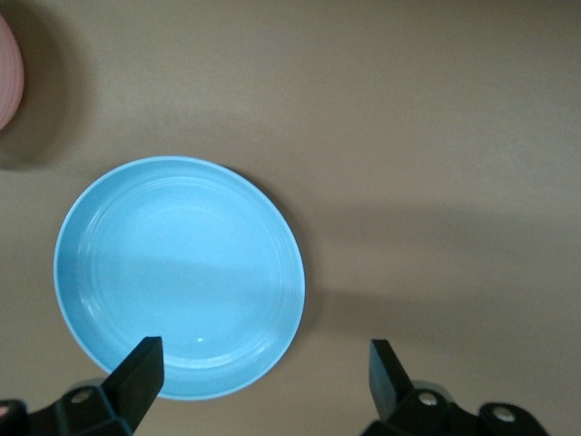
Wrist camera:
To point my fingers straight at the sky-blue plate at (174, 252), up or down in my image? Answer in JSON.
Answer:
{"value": "up"}
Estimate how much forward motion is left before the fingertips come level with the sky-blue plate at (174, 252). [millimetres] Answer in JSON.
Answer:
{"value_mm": 127}
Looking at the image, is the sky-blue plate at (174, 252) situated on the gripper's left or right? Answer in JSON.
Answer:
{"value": "left"}
